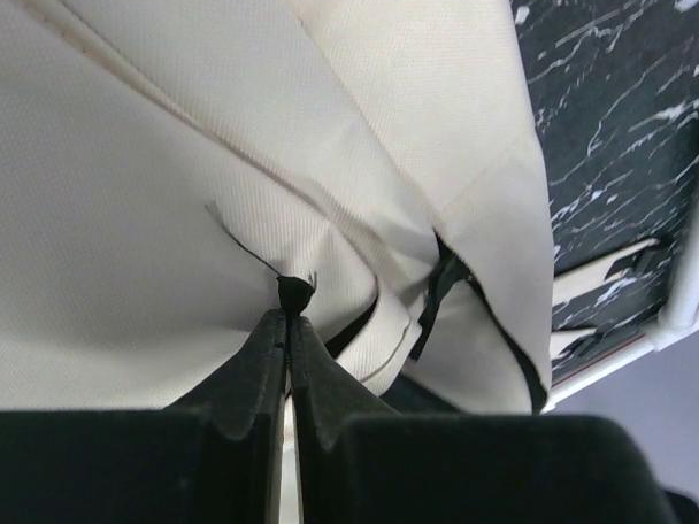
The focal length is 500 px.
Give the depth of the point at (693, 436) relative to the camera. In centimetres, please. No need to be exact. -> 65
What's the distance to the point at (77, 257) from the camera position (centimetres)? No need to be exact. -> 12
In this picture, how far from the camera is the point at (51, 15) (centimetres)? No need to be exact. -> 9
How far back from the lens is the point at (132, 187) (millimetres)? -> 115
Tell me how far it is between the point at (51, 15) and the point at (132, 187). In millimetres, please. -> 39
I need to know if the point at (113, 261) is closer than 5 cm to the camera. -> nope
